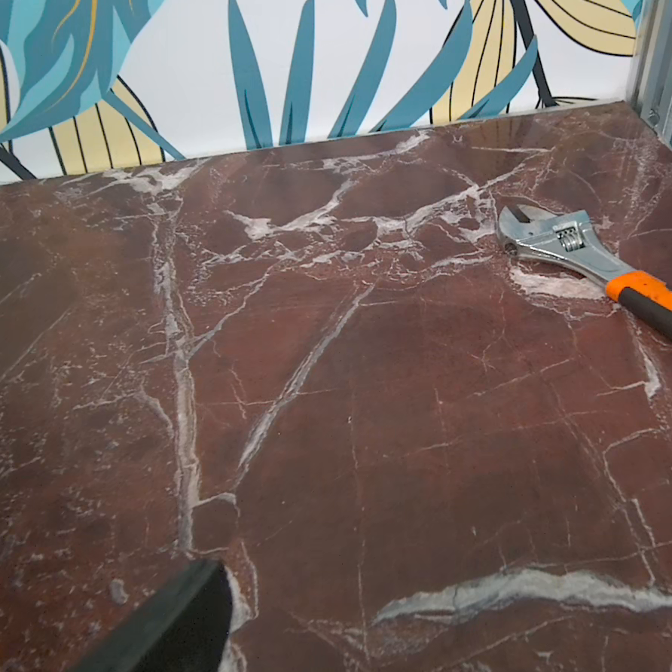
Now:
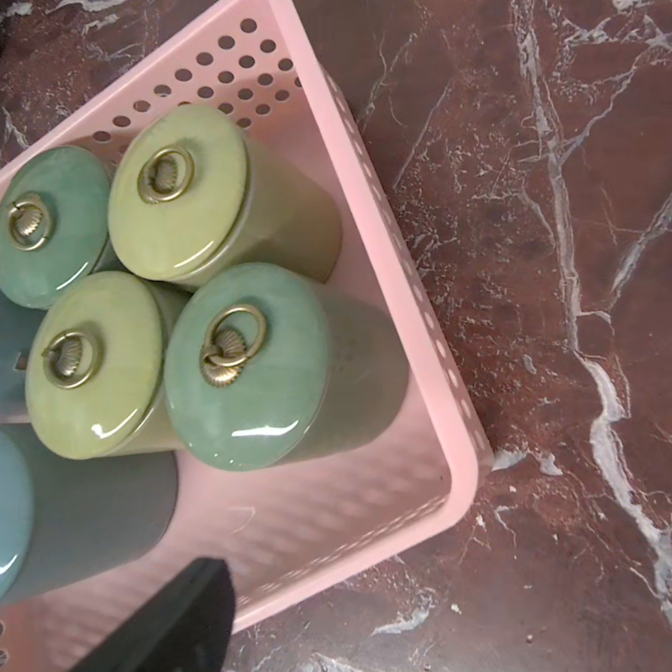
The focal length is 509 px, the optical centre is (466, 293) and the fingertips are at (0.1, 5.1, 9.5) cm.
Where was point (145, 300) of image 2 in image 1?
out of view
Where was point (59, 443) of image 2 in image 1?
out of view
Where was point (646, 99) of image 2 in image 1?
[277, 295]
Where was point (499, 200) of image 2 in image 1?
[108, 404]
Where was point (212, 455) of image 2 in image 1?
out of view
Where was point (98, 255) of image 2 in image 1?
out of view
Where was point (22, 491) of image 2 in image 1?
out of view
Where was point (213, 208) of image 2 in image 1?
out of view
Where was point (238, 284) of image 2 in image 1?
out of view
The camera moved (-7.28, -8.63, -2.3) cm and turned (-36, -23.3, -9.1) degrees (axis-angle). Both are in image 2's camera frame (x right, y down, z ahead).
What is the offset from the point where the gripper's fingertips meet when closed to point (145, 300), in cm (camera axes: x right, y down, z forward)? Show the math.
Same point in image 1: out of view, so can't triangulate
Depth ≈ 23.1 cm
Right of the camera = (x − centre x) × depth / focal length = (145 − 466) × 23.1 / 509 = -14.6 cm
Down from the camera = (y − centre y) × depth / focal length = (300 − 293) × 23.1 / 509 = 0.3 cm
From the fingertips = (right, down, depth) − fingertips = (-14.6, 0.3, 23.1) − (0.1, 5.1, 9.5) = (-14.7, -4.8, 13.6) cm
Between the fingers? no
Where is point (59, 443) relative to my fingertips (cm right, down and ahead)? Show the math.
Same point in image 1: out of view, so can't triangulate
Depth ≈ 22.0 cm
Right of the camera ≈ -17.6 cm
Down from the camera ≈ 6.1 cm
From the fingertips = (right, down, depth) − fingertips = (-17.6, 6.1, 22.0) − (0.1, 5.1, 9.5) = (-17.7, 1.0, 12.5) cm
Between the fingers? no
